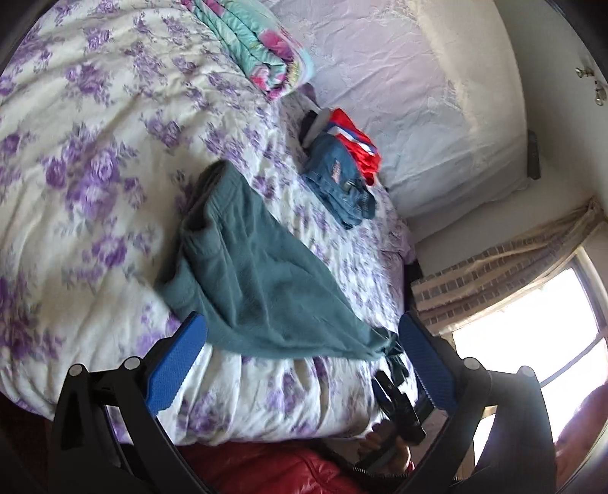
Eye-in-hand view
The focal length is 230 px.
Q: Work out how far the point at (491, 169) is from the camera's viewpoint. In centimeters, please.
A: 89.7
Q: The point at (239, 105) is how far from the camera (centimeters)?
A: 29.9
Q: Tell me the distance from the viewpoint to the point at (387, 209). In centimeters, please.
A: 103.1
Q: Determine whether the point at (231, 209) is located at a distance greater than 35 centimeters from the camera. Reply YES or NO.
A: NO
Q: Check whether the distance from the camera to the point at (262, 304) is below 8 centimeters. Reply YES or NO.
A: NO
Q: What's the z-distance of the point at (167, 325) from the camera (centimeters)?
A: 11.3
